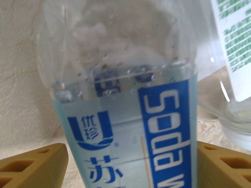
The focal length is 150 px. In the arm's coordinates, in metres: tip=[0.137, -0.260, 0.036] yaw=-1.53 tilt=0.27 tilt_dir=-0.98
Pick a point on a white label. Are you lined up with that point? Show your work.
White label: at (235, 39)
Where the gripper would land: (125, 148)
Offset right in the picture: about 0.042 m
Offset up in the picture: about 0.063 m
Picture right, in the arm's axes = (cos(yaw), sin(yaw)) = (cos(-1.53), sin(-1.53)) = (0.041, -0.999)
Picture up, in the arm's axes = (-sin(yaw), cos(yaw)) = (0.999, 0.041)
Move = offset right * picture right + offset up * picture up = 0.042 * (0.041, -0.999) + 0.063 * (0.999, 0.041) = (0.065, -0.039) m
Target = tip + move = (0.137, -0.260) + (0.065, -0.039) = (0.202, -0.299) m
Length of the move = sqrt(0.065^2 + (-0.039)^2) = 0.076 m
Lined up (within 0.02 m)? 0.076 >= 0.02, so no
